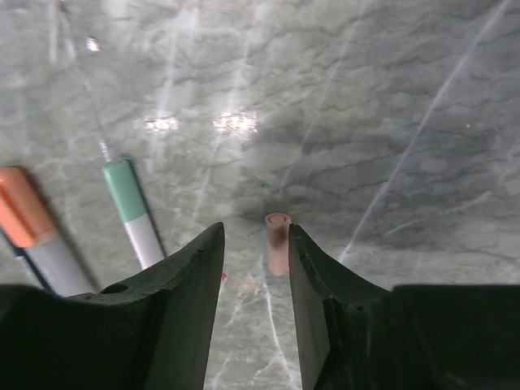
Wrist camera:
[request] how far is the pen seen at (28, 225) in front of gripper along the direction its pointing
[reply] ~1.8 cm
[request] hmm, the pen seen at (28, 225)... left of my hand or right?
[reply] Left
